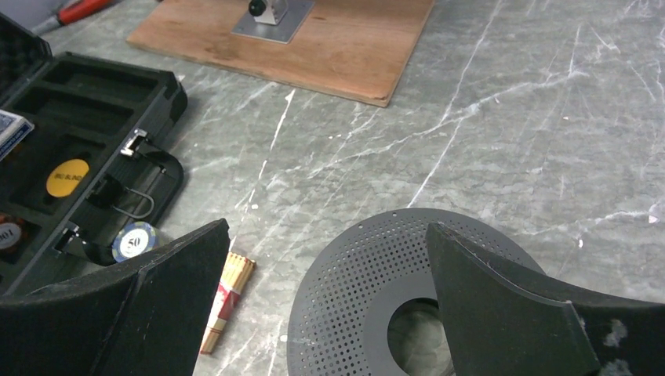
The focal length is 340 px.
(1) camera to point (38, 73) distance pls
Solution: 46 cm
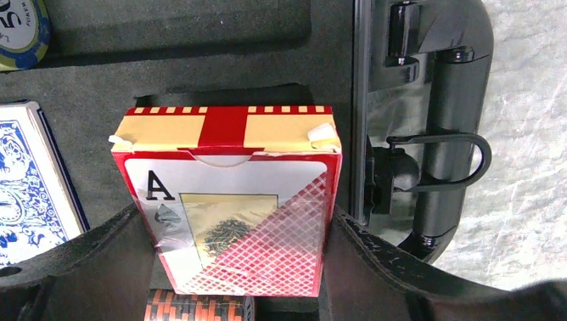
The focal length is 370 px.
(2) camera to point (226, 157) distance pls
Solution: 10 cm
